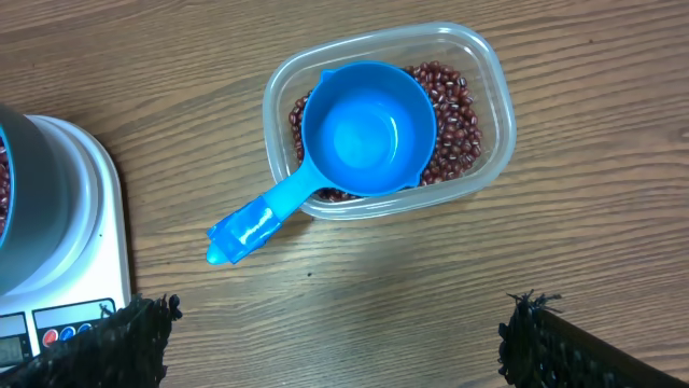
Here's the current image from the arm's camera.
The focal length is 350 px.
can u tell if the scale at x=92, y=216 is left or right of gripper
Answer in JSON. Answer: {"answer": "left"}
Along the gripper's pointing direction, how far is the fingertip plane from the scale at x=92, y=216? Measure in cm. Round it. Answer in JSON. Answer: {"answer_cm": 16}
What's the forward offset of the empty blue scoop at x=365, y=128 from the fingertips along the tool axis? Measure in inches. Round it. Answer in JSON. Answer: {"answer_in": 7}
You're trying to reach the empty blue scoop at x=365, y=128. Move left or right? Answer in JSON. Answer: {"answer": "right"}
